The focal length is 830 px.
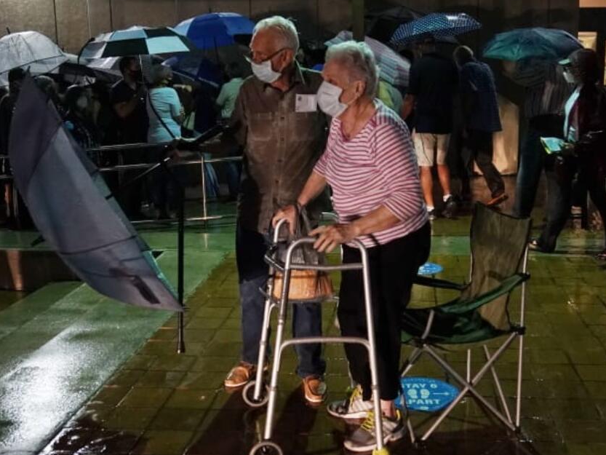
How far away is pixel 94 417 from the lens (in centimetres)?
429

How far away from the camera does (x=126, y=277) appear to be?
144 inches

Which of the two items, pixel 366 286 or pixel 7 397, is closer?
pixel 366 286

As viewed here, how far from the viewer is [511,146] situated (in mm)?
12906

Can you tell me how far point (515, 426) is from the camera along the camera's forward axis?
4.03m

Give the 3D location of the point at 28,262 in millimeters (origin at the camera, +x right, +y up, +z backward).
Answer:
(-2684, -341, -8029)

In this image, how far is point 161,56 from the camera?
430 inches

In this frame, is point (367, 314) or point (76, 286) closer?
point (367, 314)

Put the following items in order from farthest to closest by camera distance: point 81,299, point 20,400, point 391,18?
point 391,18 > point 81,299 > point 20,400

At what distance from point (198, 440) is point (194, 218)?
19.2ft

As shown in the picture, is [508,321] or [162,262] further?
[162,262]

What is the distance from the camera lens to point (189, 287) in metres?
6.72

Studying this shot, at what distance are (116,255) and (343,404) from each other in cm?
143

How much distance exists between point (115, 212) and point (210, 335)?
6.74 feet

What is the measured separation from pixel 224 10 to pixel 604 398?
9493mm

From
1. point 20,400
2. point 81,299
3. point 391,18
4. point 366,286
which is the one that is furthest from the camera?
point 391,18

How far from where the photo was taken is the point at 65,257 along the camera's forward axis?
377cm

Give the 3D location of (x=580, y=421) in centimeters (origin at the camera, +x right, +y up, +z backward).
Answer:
(138, -96, -414)

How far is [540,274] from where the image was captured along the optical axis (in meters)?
7.02

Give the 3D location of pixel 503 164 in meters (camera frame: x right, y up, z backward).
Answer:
(3.12, 0.99, -12.91)

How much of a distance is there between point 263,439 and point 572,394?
6.13 feet

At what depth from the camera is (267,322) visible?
12.2 feet

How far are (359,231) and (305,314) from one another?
1.06 m
